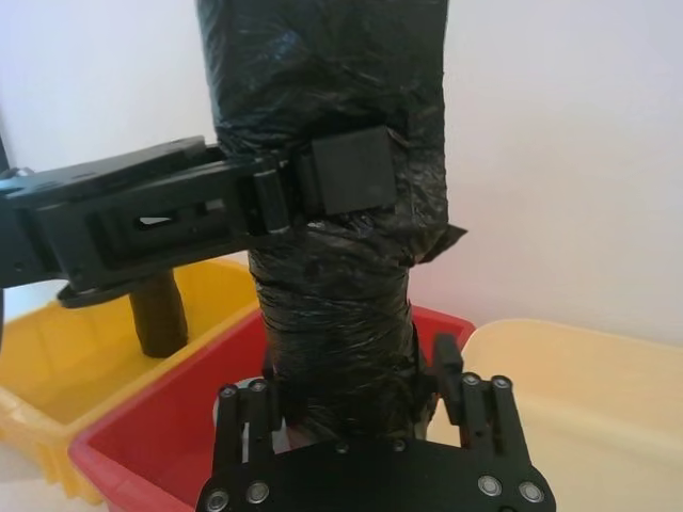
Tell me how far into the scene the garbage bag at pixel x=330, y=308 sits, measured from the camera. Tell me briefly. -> The camera is separated from the garbage bag at pixel x=330, y=308 by 12.8 cm.
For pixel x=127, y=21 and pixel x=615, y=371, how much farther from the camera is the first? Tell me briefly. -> With pixel x=615, y=371 set to zero depth, pixel x=127, y=21 sits at 17.5 cm.
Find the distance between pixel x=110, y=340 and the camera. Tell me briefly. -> The distance between the lens and pixel x=110, y=340 is 41.6 cm.
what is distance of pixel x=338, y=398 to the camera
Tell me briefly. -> The z-distance from the camera to pixel x=338, y=398 is 14.1 cm.
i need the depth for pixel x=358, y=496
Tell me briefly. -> Along the camera's viewing axis, pixel x=358, y=496 is 9.8 cm out.
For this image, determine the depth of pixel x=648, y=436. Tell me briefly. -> Looking through the camera, pixel x=648, y=436 is about 28.0 cm away.
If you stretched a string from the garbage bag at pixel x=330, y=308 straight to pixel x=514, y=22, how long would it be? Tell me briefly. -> The 3D distance between the garbage bag at pixel x=330, y=308 and pixel x=514, y=22 comes to 27.6 cm.
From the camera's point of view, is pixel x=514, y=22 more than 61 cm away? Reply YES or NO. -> NO.
